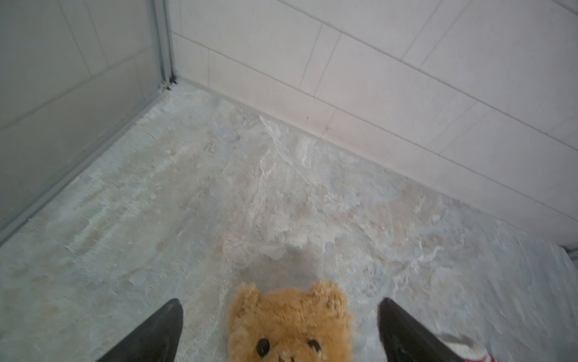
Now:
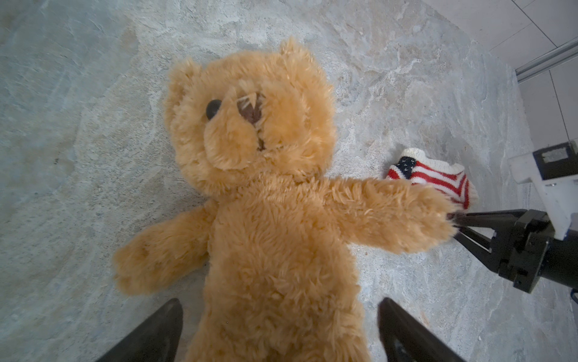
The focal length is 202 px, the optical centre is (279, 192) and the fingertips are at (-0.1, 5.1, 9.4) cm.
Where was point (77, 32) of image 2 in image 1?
[191, 249]
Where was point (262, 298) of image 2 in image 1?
out of view
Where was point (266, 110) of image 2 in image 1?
out of view
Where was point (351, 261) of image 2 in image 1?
out of view
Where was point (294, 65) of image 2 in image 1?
[320, 315]
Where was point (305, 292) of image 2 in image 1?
out of view
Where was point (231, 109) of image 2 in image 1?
[273, 357]
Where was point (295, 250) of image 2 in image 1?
out of view
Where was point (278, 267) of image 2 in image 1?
out of view
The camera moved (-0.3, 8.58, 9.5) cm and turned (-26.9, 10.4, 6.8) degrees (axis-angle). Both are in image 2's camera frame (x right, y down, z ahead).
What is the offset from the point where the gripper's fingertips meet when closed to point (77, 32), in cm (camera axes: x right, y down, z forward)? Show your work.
In image 1: (191, 249)
Lens distortion: small, but non-square pixels can throw off triangulation
Estimated depth ≈ 16.9 cm
Right of the camera ≈ -16.8 cm
Down from the camera ≈ -12.6 cm
Offset = (right, down, depth) - fingertips = (-16.8, -12.6, 16.9) - (-0.1, 5.1, 9.4) = (-16.7, -17.7, 7.5) cm
If I closed now, would that point be between the fingertips? no
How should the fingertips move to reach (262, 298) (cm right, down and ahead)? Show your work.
In image 1: out of view, so can't triangulate
Estimated depth ≈ 10.6 cm
Right of the camera ≈ -0.9 cm
Down from the camera ≈ 5.2 cm
Offset = (right, down, depth) - fingertips = (-0.9, 5.2, 10.6) - (-0.1, 5.1, 9.4) = (-0.8, 0.1, 1.2) cm
If I closed now, would that point be between the fingertips? maybe
